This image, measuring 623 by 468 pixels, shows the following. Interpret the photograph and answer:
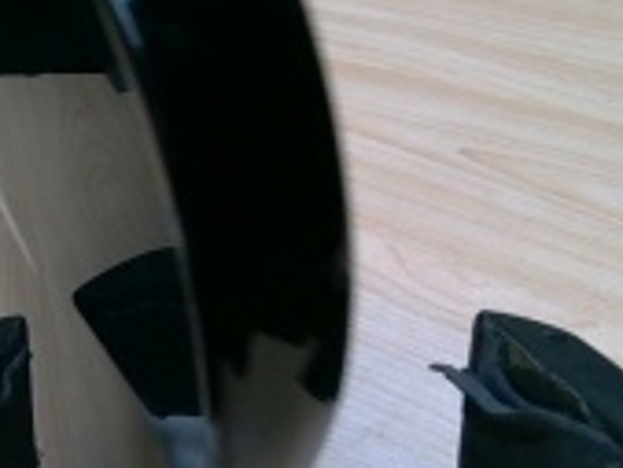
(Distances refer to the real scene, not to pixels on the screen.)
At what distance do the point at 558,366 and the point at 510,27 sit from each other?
347 mm

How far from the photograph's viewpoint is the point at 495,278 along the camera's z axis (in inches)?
11.58

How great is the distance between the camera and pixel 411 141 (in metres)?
0.358

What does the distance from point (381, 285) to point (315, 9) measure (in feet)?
0.689

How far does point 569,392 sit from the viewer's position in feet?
0.277

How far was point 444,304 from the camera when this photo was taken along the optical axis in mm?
288

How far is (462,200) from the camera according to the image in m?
0.326

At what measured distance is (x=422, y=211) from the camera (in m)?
0.324

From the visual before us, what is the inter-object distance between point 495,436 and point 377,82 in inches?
12.41

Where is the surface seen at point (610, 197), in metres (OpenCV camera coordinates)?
(0.107, -0.012, 0.317)

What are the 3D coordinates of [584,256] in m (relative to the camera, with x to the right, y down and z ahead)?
(0.093, 0.009, 0.297)

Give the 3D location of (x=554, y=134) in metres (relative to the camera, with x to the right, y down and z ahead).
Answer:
(0.096, -0.039, 0.349)

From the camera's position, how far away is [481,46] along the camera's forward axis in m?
0.404

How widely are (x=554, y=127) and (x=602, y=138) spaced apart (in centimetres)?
1.9

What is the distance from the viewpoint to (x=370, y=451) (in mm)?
247

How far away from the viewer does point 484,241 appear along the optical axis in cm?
30.8

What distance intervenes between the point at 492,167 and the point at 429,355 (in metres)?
0.099
